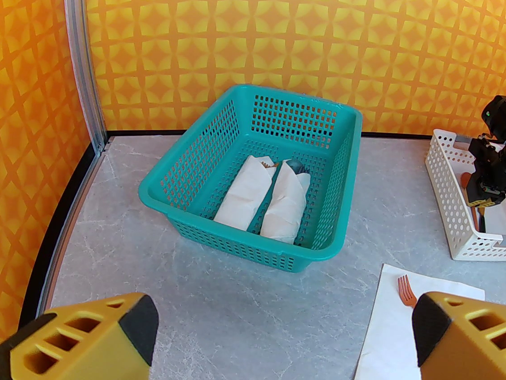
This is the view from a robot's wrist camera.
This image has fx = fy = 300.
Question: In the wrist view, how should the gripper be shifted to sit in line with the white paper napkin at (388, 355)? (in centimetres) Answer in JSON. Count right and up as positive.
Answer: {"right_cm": 15.0, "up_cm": -27.5}

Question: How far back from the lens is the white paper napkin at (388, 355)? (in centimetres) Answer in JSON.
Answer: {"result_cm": 30.2}

